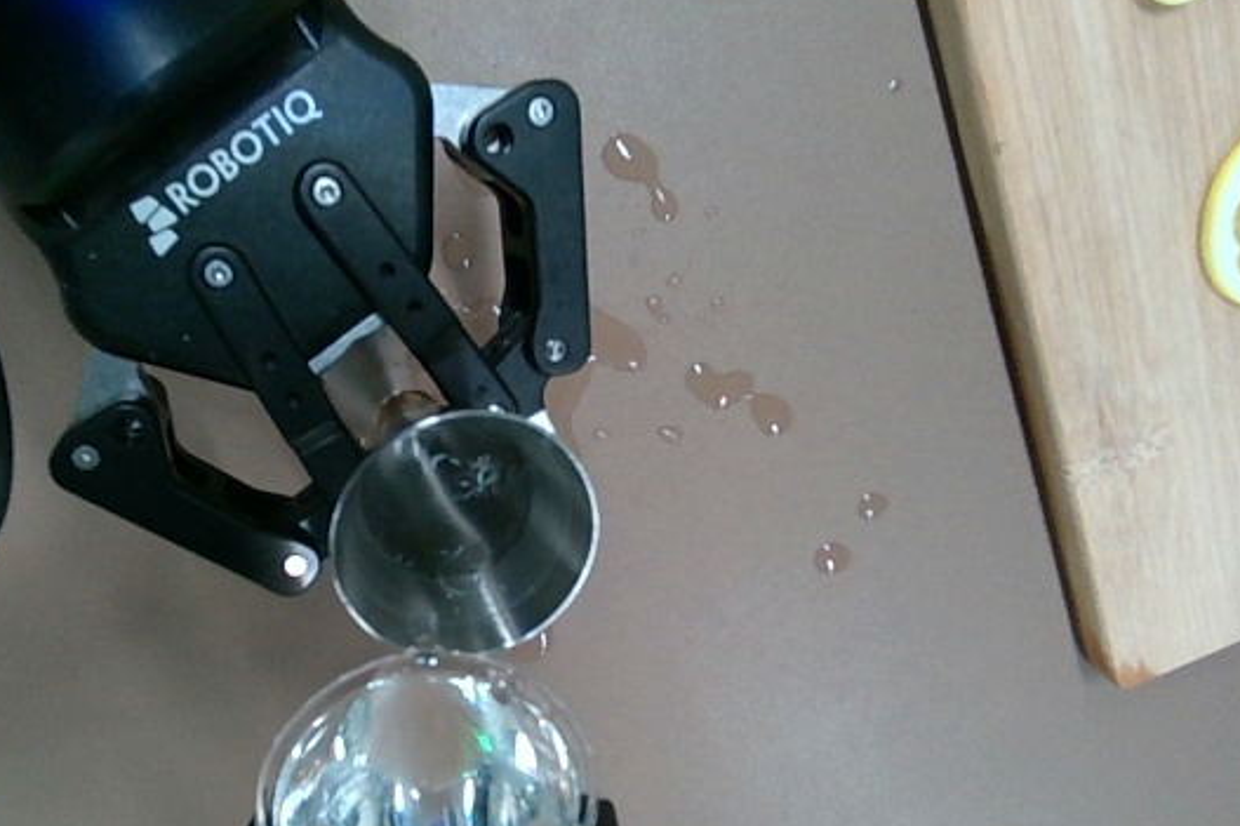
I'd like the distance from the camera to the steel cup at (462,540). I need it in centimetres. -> 15.7 cm
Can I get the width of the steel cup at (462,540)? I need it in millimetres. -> 44 mm
